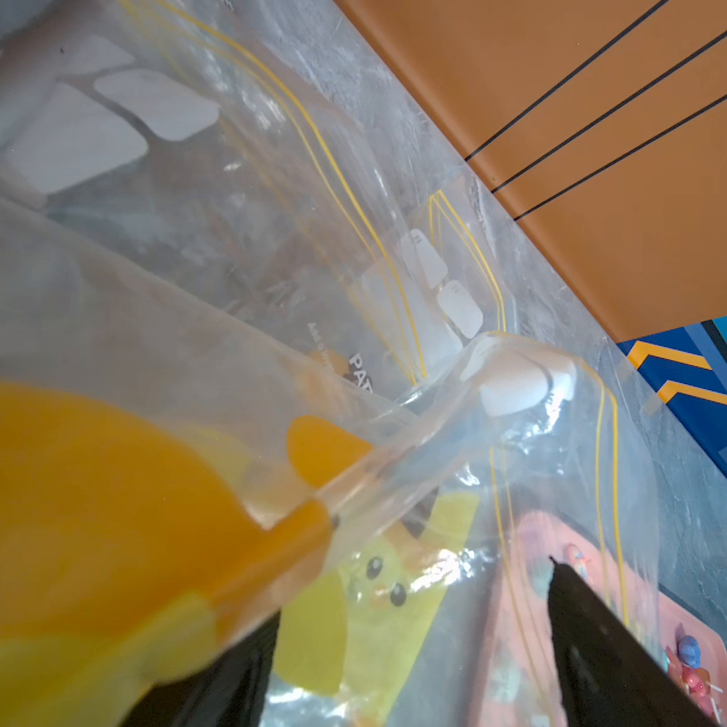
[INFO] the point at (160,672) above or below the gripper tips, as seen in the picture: below
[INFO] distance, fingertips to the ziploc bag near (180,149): 194 millimetres
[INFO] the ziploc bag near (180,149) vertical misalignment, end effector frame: 83 millimetres up
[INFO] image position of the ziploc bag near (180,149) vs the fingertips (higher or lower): higher
